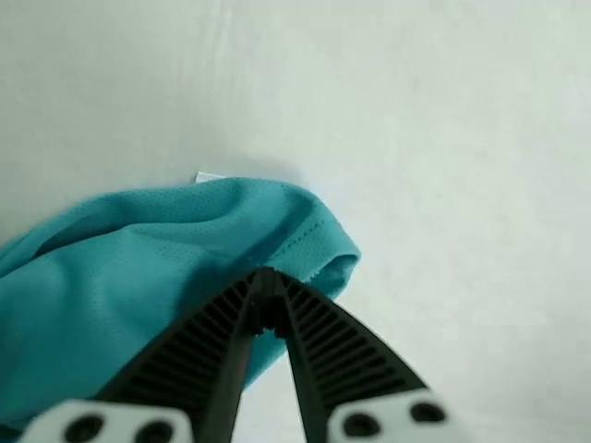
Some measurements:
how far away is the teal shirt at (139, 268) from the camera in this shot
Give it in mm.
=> 134 millimetres
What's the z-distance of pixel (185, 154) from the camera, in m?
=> 0.147 metres
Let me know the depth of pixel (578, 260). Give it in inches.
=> 6.2 inches
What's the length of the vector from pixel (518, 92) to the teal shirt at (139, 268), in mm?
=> 140 millimetres
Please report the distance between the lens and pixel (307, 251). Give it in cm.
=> 13.3 centimetres
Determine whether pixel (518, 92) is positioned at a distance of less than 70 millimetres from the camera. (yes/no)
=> No
